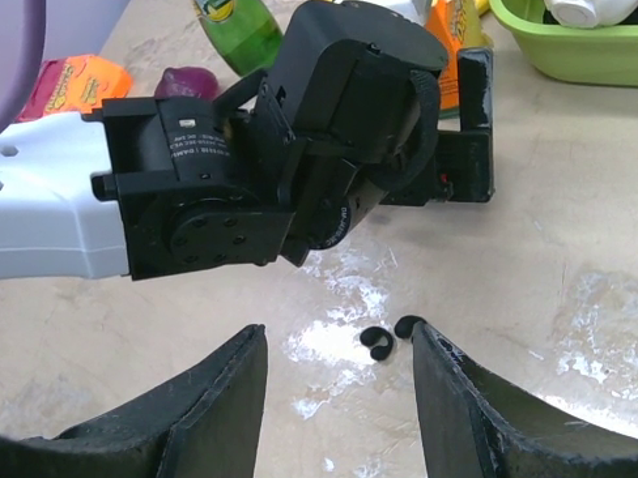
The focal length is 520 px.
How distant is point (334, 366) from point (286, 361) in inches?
1.72

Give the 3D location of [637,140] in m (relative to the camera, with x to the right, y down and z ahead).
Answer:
(0.236, -0.073, 0.374)

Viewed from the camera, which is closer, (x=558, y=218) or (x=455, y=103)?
(x=558, y=218)

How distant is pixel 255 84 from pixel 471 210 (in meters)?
0.22

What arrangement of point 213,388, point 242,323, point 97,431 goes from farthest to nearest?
point 242,323, point 213,388, point 97,431

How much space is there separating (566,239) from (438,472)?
1.008ft

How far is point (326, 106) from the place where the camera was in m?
0.22

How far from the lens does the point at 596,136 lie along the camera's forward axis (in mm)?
389

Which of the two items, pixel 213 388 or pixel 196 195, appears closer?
pixel 213 388

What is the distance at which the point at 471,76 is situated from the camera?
0.32m

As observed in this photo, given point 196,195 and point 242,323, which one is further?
point 242,323

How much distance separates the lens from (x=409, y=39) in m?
0.22

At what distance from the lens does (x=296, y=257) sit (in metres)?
0.28

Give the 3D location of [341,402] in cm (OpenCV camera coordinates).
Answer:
(1.7, 12.5, 38.4)

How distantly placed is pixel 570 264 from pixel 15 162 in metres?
0.34

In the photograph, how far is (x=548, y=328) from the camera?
1.122 feet

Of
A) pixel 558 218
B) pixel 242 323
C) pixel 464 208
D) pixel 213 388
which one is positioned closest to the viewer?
pixel 213 388

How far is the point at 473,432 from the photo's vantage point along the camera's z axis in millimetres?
75

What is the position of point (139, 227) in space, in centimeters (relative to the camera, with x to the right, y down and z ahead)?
(-7.4, -0.4, 21.7)

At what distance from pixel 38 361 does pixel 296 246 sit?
42.8cm

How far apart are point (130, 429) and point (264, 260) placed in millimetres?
183

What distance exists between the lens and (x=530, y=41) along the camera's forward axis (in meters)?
0.38

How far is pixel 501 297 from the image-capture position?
1.202ft
